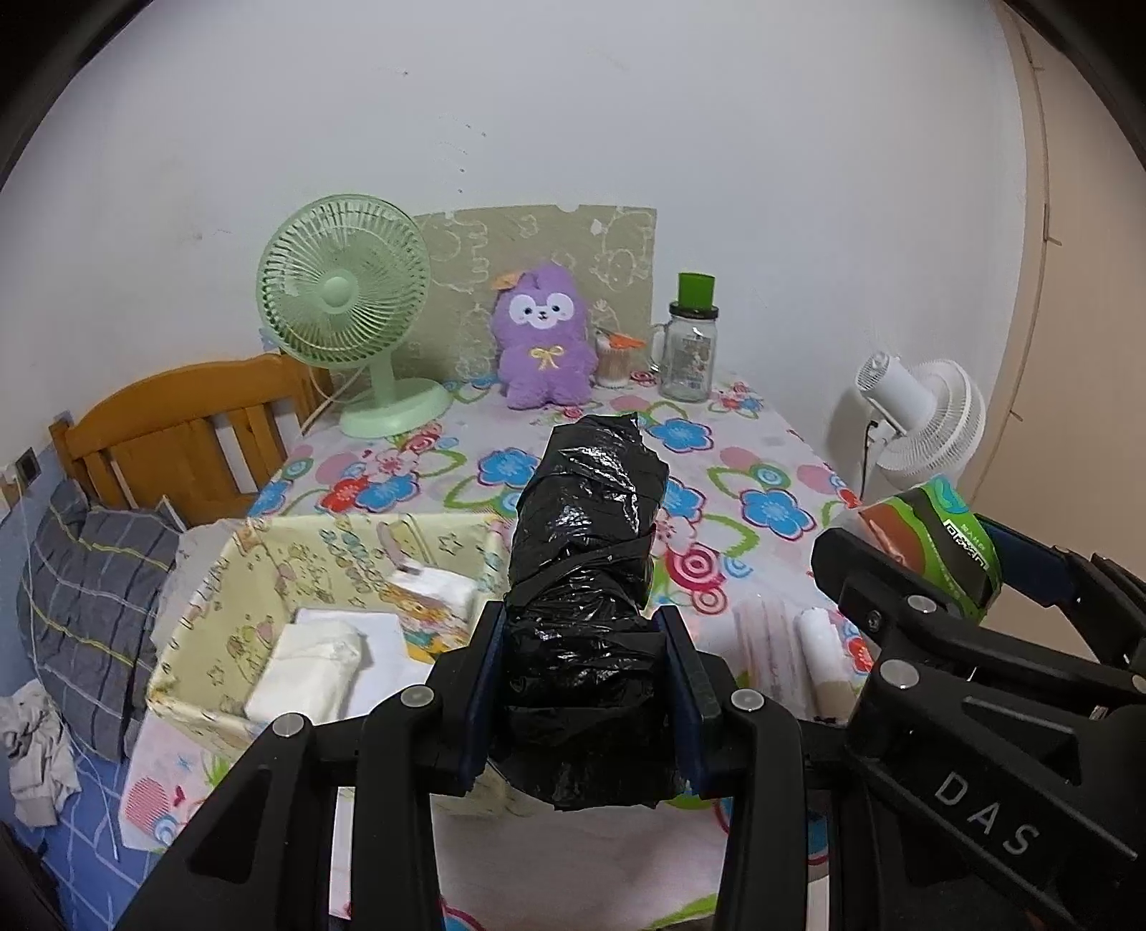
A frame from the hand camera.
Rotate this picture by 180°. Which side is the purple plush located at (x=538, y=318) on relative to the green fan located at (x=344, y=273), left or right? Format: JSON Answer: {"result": "left"}
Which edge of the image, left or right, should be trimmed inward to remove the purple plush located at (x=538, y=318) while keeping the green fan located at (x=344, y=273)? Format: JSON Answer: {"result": "right"}
